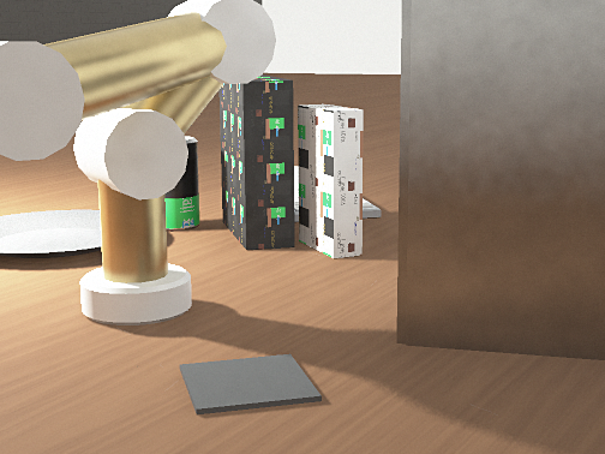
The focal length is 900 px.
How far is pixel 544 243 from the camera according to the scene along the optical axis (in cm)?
71.5

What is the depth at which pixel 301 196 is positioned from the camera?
3.678 feet

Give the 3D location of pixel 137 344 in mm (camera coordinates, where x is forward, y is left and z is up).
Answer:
(766, 141, -100)

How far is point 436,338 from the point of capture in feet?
2.47

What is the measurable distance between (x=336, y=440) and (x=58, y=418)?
193 millimetres

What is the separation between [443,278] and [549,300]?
8.5 cm

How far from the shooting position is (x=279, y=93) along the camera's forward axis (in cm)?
106.8

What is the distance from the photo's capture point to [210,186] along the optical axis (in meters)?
1.57

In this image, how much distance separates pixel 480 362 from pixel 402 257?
0.10 meters

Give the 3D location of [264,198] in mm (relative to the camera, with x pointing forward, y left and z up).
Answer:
(1090, 46, 34)

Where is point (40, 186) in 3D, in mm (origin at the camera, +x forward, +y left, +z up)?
(1582, 463, 71)

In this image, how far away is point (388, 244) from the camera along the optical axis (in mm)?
1125

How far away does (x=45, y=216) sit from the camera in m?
1.24

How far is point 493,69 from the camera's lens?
697 mm

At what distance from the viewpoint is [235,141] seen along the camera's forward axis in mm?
1123
